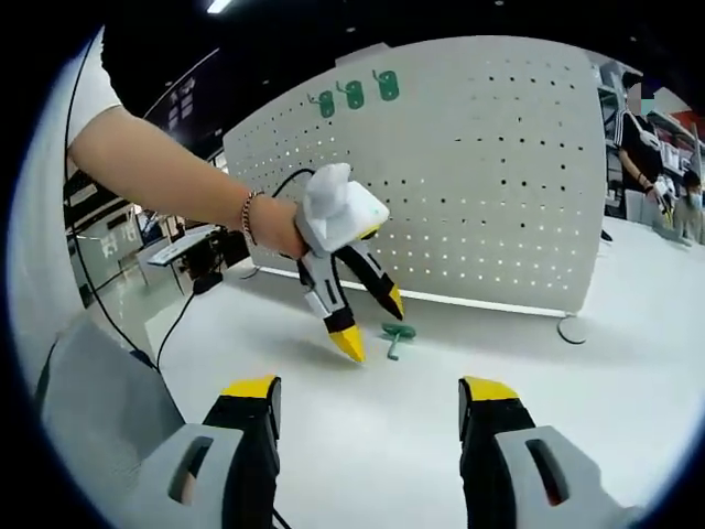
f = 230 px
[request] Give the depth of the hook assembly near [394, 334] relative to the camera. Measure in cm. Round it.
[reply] 29
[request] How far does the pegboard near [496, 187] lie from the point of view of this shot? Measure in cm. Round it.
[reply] 23
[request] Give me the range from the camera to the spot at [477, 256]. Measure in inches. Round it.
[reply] 11
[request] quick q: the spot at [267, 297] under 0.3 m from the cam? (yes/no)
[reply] No
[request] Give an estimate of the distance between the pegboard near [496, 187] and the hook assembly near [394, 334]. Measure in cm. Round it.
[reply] 22
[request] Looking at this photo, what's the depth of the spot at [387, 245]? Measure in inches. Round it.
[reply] 14
